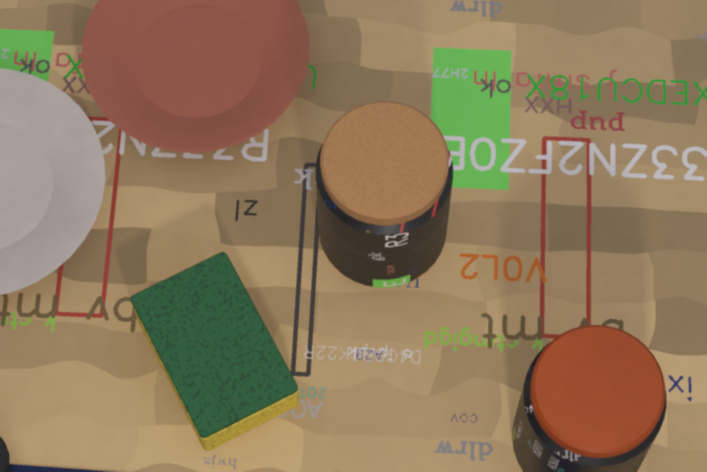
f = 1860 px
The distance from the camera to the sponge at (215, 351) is one hundred twenty-two centimetres.
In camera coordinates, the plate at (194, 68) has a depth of one hundred thirty-four centimetres.
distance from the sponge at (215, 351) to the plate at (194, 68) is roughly twenty-three centimetres
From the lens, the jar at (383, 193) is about one hundred seventeen centimetres away.
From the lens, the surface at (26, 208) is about one hundred thirty centimetres away.
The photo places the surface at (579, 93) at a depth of one hundred thirty-four centimetres.
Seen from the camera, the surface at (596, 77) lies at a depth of one hundred thirty-four centimetres.
